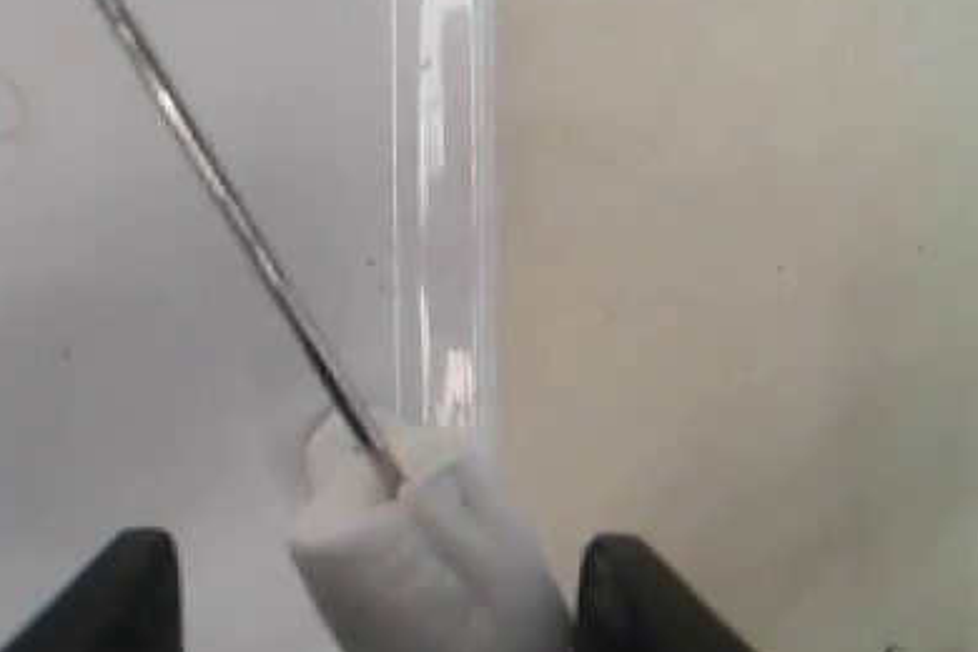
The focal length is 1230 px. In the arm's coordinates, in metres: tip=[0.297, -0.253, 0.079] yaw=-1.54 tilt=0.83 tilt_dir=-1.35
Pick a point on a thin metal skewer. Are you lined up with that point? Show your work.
Thin metal skewer: at (352, 407)
Going straight down, the gripper lands at: (390, 618)
Offset right in the picture ~ 0.069 m, after correcting for the viewing angle (in raw pixels, the point is left of the landing spot)
Offset up in the picture ~ -0.010 m, after correcting for the viewing angle (in raw pixels, the point is above the landing spot)
Picture right, in the arm's axes = (cos(yaw), sin(yaw)) = (cos(-1.54), sin(-1.54)) = (0.031, -1.000)
Picture up, in the arm's axes = (-sin(yaw), cos(yaw)) = (1.000, 0.031)
Move = offset right * picture right + offset up * picture up = 0.069 * (0.031, -1.000) + (-0.010) * (1.000, 0.031) = (-0.008, -0.069) m
Goal = tip + move = (0.297, -0.253) + (-0.008, -0.069) = (0.289, -0.322) m
Length of the move = sqrt((-0.008)**2 + (-0.069)**2) = 0.069 m
Lined up (within 0.02 m)? 0.069 >= 0.02, so no
